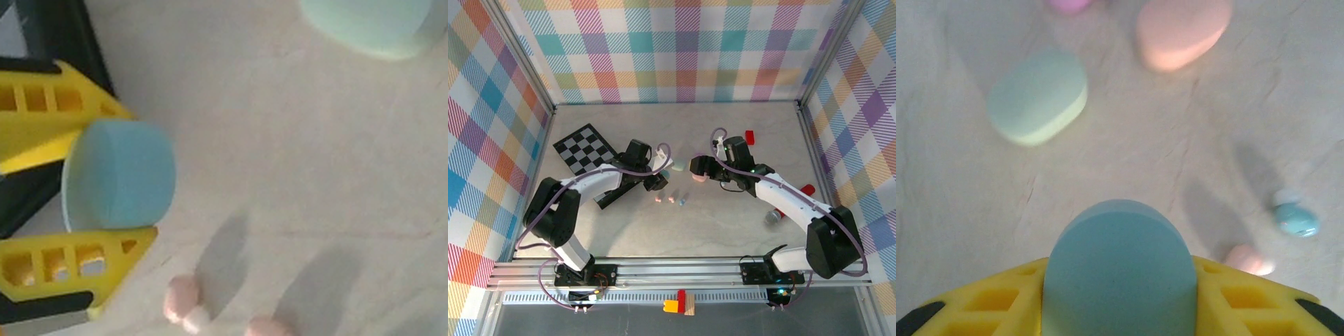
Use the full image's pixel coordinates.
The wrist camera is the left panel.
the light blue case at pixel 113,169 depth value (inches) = 8.2
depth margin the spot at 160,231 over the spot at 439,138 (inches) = 3.6
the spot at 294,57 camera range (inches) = 10.9
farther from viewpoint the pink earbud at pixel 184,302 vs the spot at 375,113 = pink earbud at pixel 184,302
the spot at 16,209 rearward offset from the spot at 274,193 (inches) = 4.5
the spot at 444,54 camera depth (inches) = 9.1
